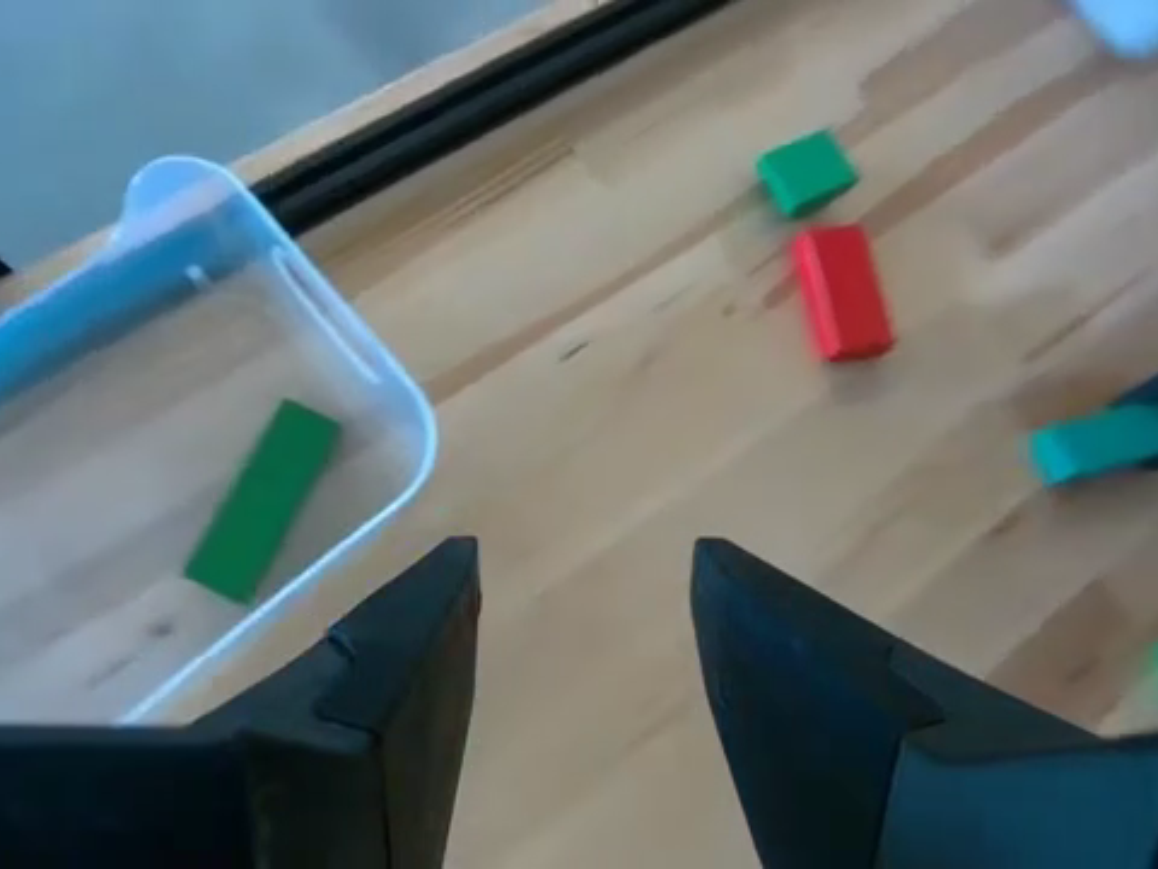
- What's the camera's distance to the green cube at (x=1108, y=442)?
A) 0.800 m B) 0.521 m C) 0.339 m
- C) 0.339 m
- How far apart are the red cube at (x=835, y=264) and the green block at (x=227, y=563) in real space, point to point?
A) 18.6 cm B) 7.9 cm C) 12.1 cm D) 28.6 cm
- D) 28.6 cm
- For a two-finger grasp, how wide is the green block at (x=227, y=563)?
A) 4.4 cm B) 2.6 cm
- B) 2.6 cm
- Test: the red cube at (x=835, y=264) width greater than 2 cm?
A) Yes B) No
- A) Yes
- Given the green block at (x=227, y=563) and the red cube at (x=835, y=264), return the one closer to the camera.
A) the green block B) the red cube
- A) the green block
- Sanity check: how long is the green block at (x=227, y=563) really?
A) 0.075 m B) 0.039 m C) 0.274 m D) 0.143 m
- A) 0.075 m
